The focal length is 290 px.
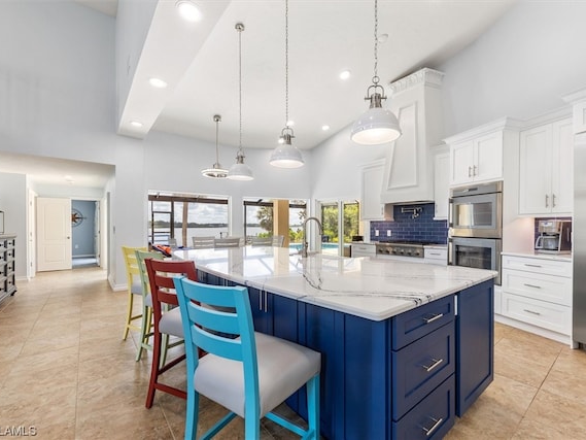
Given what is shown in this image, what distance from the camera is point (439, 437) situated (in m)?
1.42

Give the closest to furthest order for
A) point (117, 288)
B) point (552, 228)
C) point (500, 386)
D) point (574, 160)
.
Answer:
point (500, 386)
point (574, 160)
point (552, 228)
point (117, 288)

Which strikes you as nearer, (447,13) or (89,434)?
(89,434)

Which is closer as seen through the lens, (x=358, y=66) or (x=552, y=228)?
(x=552, y=228)

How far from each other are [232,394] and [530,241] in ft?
12.8

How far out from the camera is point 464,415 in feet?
5.72

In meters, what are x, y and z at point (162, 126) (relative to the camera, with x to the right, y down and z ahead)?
(-2.55, -1.83, 5.67)

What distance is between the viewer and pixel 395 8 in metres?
3.35

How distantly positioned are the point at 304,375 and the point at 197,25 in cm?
250

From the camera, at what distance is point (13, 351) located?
2.64m

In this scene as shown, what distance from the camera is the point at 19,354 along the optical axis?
2.58 meters

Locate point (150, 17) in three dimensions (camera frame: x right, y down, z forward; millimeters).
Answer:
(-1077, -1539, 2208)

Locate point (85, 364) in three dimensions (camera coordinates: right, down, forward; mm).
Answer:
(-1699, 1183, 2401)

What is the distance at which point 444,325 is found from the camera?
1413 millimetres

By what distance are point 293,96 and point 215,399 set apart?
4779 mm

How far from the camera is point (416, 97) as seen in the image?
455 centimetres

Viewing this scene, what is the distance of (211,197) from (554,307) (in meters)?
6.01

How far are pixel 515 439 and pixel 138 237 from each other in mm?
5336

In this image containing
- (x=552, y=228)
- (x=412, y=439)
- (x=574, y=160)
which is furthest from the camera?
(x=552, y=228)

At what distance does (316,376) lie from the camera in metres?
1.31

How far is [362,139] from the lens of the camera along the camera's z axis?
7.09 feet

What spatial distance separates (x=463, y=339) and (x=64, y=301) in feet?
17.0

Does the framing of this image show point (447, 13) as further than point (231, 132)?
No
